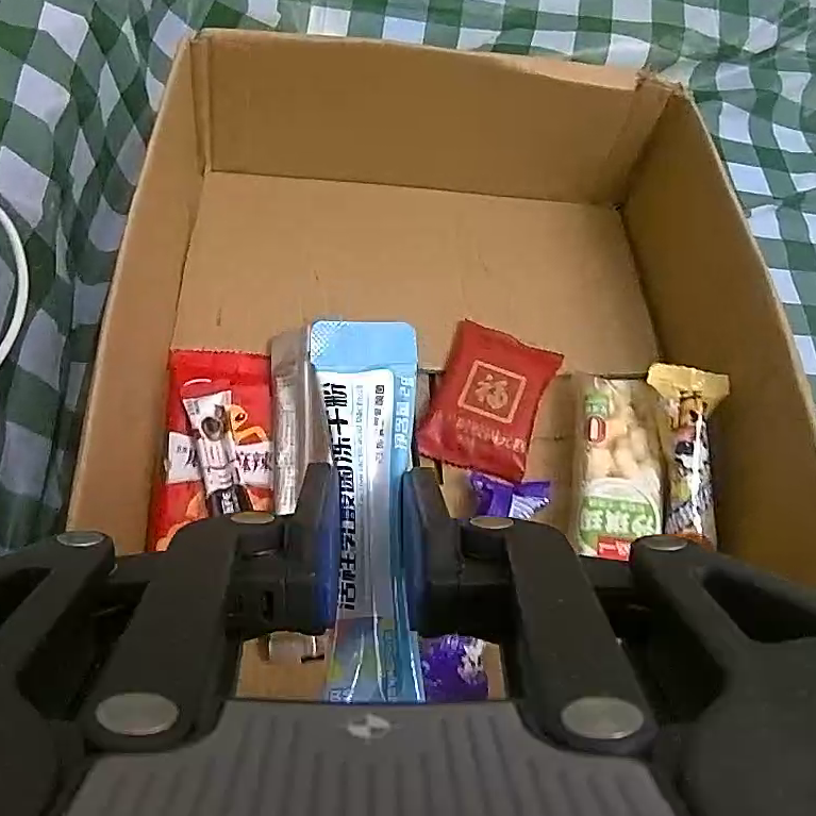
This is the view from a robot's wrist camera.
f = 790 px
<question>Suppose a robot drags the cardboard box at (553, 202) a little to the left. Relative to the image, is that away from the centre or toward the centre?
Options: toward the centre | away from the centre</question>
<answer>toward the centre</answer>
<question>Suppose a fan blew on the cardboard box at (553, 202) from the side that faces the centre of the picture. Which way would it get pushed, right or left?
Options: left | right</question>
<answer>right</answer>
